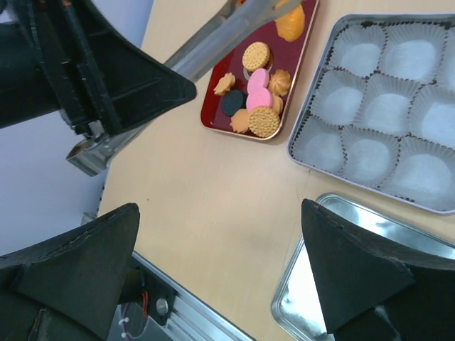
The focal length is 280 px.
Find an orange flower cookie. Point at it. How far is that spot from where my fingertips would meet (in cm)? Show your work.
Where the fingertips would meet: at (218, 208), depth ≈ 14.9 cm
Orange flower cookie: at (226, 82), depth ≈ 46.6 cm
Forward = object depth - fingertip depth = 46.6 - 14.9 = 31.7 cm
Right of the fingertips ≈ 0.1 cm
Down from the fingertips ≈ -16.9 cm
Distance = sqrt(forward^2 + right^2 + down^2) = sqrt(31.7^2 + 0.1^2 + (-16.9)^2) = 35.9 cm
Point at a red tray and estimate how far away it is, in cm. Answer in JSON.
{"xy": [286, 53], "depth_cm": 42.5}
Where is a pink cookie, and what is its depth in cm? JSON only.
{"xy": [261, 97], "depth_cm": 41.0}
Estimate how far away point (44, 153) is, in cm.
62.8
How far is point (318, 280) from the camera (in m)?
0.120
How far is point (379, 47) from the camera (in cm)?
31.7
